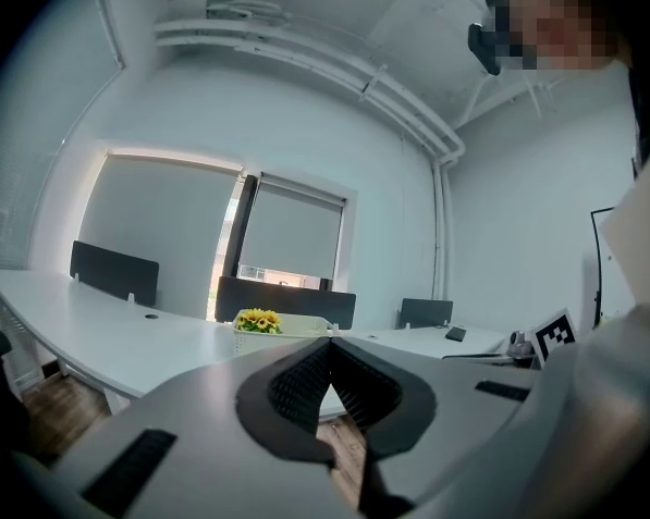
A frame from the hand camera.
Which of the flowers at (257, 321) or the spot at (406, 120) is the shorter distance from the camera? Answer in a sentence. Answer: That would be the flowers at (257, 321).
Which of the spot at (424, 279) or the spot at (271, 218) is the shorter distance from the camera? Answer in a sentence. Answer: That would be the spot at (271, 218).
Which of the spot at (195, 221) or the spot at (298, 229) is the shorter distance from the camera? Answer in a sentence. Answer: That would be the spot at (195, 221).
